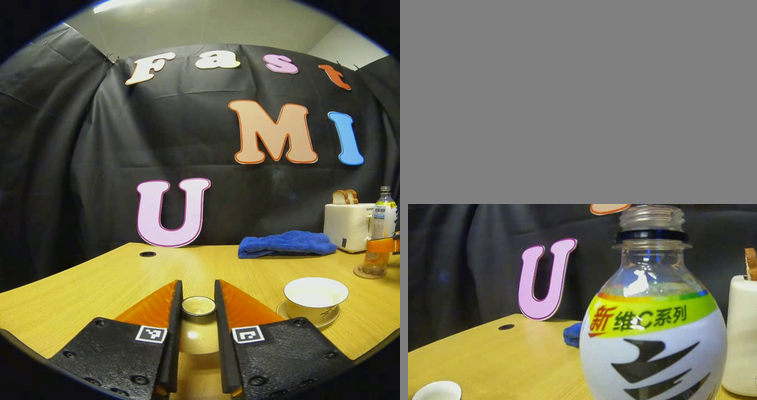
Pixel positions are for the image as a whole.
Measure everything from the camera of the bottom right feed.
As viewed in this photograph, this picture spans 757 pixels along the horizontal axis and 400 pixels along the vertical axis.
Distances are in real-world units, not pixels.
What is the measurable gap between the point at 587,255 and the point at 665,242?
645mm

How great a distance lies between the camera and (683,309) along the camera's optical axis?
0.215ft

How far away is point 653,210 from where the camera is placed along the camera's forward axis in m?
0.075

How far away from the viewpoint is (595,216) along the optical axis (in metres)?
0.643

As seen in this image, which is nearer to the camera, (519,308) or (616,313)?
(616,313)

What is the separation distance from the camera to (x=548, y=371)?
388mm

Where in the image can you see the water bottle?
(652, 364)

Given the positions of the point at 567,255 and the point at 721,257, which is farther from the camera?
the point at 567,255

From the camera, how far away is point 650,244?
0.076 meters

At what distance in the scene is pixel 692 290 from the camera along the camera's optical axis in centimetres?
7.0

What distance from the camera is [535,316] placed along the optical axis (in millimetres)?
830

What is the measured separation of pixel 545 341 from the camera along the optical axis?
57.0 centimetres

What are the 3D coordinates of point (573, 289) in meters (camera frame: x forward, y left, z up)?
(0.773, 0.034, 0.052)

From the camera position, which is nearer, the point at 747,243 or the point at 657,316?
the point at 657,316

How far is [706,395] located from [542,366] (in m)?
0.385

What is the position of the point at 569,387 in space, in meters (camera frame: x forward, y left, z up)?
(0.318, 0.031, -0.154)

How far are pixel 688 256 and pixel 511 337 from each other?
0.597 m

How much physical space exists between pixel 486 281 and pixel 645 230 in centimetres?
104.9
